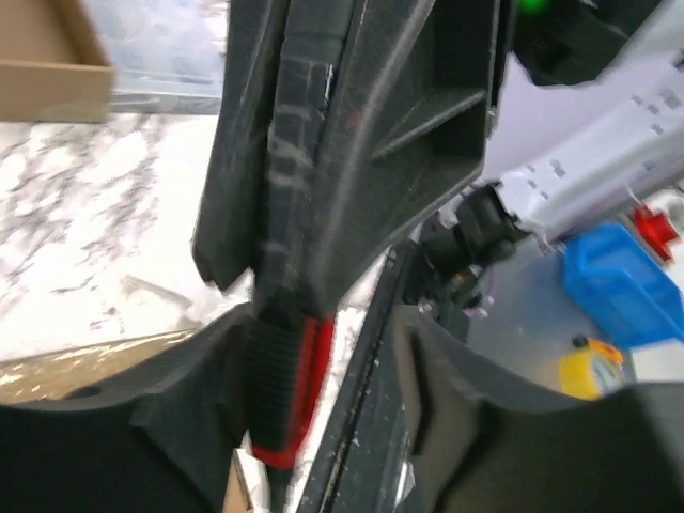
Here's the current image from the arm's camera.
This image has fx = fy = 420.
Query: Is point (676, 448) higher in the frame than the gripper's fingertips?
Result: no
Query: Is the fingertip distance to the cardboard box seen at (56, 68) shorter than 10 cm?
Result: no
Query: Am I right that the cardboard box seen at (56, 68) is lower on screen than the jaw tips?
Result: no
